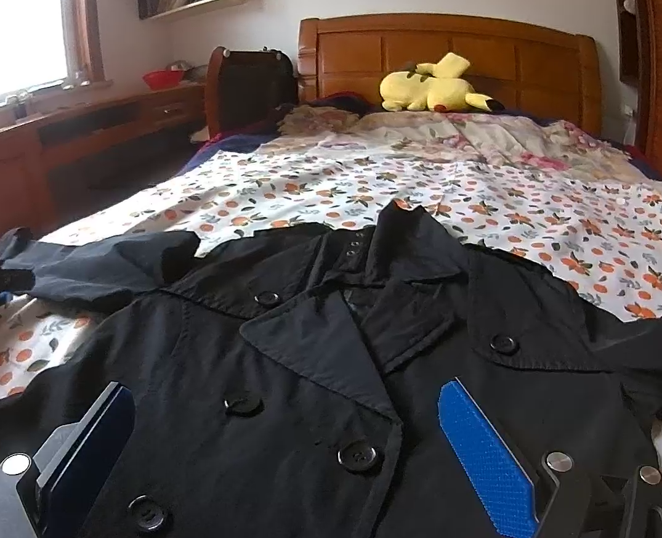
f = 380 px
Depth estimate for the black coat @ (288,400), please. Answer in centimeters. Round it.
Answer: Approximately 26 cm
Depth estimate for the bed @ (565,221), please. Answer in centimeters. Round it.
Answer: Approximately 57 cm
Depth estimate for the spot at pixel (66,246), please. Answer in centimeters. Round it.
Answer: Approximately 51 cm
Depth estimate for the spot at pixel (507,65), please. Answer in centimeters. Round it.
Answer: Approximately 144 cm
